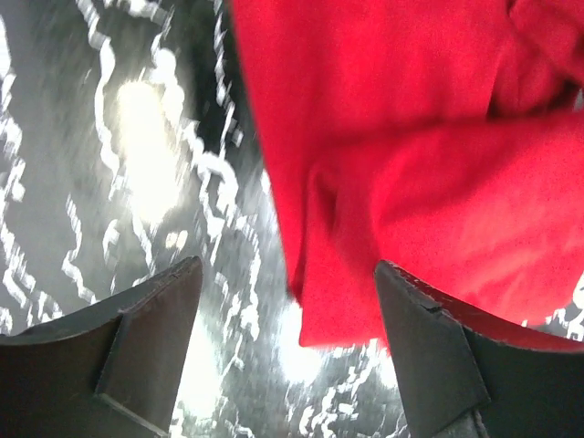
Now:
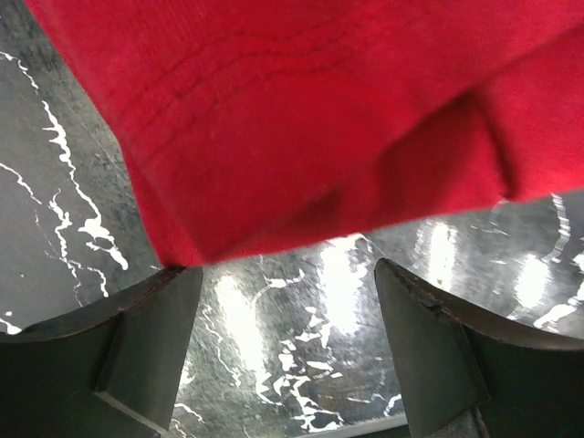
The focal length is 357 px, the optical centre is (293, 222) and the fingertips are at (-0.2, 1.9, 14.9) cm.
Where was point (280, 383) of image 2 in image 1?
[317, 419]
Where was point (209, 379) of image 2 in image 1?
[272, 410]
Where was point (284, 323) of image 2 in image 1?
[333, 376]
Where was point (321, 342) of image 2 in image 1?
[352, 390]
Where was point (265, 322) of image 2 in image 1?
[322, 375]
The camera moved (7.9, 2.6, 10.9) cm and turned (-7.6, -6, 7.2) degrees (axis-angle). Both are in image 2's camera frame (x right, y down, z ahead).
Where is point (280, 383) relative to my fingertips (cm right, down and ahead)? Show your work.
Same point in image 1: (317, 419)
Lens distortion: small
With the camera's turn undone = (317, 419) rotated by (7.6, 6, -7.2) degrees = (373, 357)
Disparity in x = 373 - 280 = 93 px
Pixels from centre = 373 - 293 = 80 px
Depth = (focal length × move right - pixels from centre × move ahead) / disparity = (357 × 7.9 - 80 × 10.9) / 93 = (2820.3 - 872) / 93 = 1948.3 / 93 = 20.9 cm
Right of the camera = (x - centre x) × depth / focal length = (280 - 293) × 20.9 / 357 = -0.8 cm
Down from the camera = (y - centre y) × depth / focal length = (383 - 222) × 20.9 / 357 = 9.4 cm
Offset = (right, down, depth) - fingertips = (-0.8, 9.4, 20.9) - (-0.2, 1.9, 14.9) = (-0.6, 7.5, 6.0) cm
Between the fingers? no
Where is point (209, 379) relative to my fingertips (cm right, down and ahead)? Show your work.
Same point in image 1: (272, 410)
Lens distortion: small
With the camera's turn undone = (272, 410) rotated by (7.6, 6, -7.2) degrees = (329, 352)
Disparity in x = 329 - 209 = 120 px
Pixels from centre = 329 - 293 = 36 px
Depth = (focal length × move right - pixels from centre × move ahead) / disparity = (357 × 7.9 - 36 × 10.9) / 120 = (2820.3 - 392.4) / 120 = 2427.9 / 120 = 20.2 cm
Right of the camera = (x - centre x) × depth / focal length = (209 - 293) × 20.2 / 357 = -4.8 cm
Down from the camera = (y - centre y) × depth / focal length = (379 - 222) × 20.2 / 357 = 8.9 cm
Offset = (right, down, depth) - fingertips = (-4.8, 8.9, 20.2) - (-0.2, 1.9, 14.9) = (-4.6, 7.0, 5.3) cm
Between the fingers? no
